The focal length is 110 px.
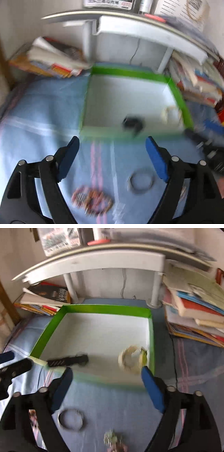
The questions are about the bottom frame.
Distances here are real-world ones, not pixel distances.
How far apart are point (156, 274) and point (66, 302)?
0.353 meters

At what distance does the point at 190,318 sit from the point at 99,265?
0.239 m

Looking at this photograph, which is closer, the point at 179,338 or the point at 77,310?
the point at 179,338

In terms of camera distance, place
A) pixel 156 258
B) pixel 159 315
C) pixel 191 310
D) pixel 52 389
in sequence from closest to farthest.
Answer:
pixel 52 389 → pixel 156 258 → pixel 191 310 → pixel 159 315

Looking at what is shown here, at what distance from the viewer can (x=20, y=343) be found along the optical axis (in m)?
0.324

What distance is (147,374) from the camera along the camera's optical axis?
0.095 meters

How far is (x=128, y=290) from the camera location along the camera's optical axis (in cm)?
43.5

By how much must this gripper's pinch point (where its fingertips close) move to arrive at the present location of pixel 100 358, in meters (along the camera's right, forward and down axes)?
(-0.026, 0.138, 0.010)

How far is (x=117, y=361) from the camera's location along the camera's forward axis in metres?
0.258

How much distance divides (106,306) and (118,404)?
0.251 metres

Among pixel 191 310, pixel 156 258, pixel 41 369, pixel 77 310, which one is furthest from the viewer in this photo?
pixel 77 310

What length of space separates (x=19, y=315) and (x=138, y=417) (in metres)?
0.644

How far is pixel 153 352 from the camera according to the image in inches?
7.35

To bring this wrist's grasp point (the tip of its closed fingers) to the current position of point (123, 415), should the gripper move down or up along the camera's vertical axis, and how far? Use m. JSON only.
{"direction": "down", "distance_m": 0.121}

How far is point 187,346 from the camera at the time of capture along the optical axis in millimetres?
251

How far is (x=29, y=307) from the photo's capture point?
1.226 feet

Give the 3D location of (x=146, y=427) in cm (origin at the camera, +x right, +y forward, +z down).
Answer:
(7.4, 15.6, 18.2)

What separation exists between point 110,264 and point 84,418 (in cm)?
28.6

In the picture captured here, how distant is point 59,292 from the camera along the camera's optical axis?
39.7cm

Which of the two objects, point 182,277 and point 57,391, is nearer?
point 57,391

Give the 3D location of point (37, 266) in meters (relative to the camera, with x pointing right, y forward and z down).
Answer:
(-0.137, 0.126, -0.138)

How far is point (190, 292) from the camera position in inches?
6.27

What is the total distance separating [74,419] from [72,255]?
31.0cm

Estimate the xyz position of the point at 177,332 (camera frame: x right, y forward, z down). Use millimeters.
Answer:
(190, 265, -20)

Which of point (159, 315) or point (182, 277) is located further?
point (159, 315)

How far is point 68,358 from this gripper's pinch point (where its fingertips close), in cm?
11.7

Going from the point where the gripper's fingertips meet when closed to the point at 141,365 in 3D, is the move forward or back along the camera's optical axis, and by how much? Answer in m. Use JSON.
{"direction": "forward", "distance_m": 0.073}
